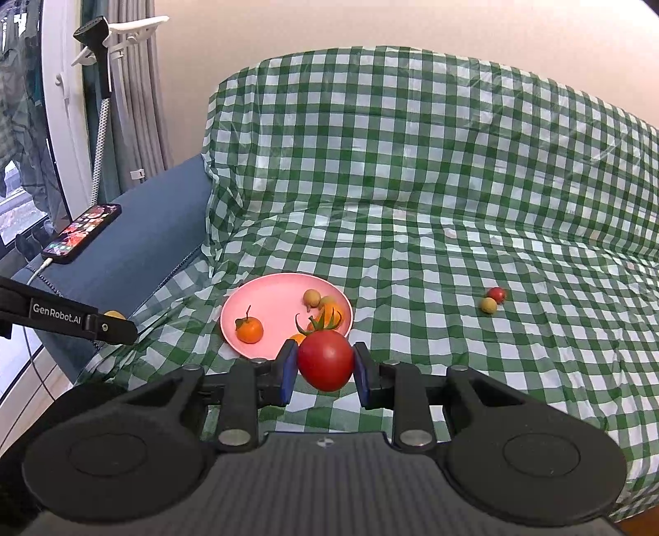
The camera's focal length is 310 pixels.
- In three-dimensional space, how far apart are point (328, 12) and point (474, 111)?
- 20.6 inches
- Estimate, in the real 3D scene, the distance from point (325, 288) to point (313, 402).
- 8.1 inches
- Of the two, point (474, 111) and point (138, 396), which one is farther back?
- point (474, 111)
